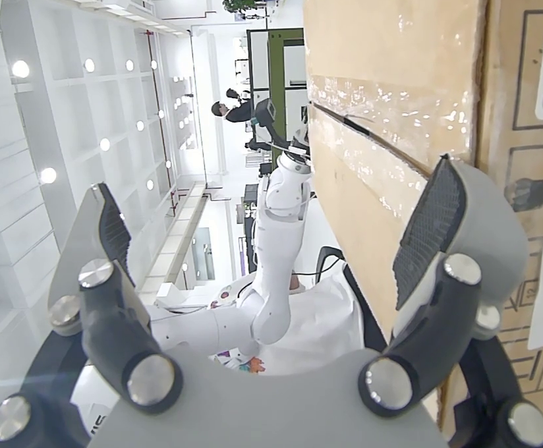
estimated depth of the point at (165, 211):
672.7 cm
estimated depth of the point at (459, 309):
6.8 cm
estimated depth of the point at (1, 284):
411.5 cm
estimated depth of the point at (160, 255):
638.6 cm
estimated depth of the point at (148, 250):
633.3 cm
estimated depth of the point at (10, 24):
372.3 cm
